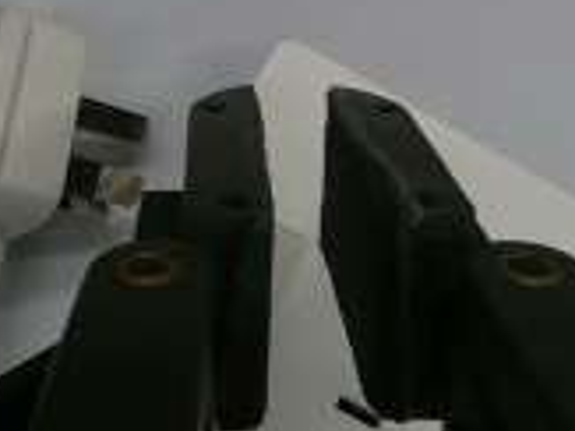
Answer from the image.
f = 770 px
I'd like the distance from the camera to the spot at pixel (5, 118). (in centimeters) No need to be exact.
Roughly 12 cm.
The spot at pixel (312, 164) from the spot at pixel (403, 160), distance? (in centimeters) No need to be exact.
Roughly 5 cm.
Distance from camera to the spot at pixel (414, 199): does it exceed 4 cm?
Yes.
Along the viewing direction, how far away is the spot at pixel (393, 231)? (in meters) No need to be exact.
Roughly 0.08 m.
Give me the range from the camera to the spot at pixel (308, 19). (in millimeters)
Roughly 171 mm.
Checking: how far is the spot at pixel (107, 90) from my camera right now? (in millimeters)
Roughly 157 mm.
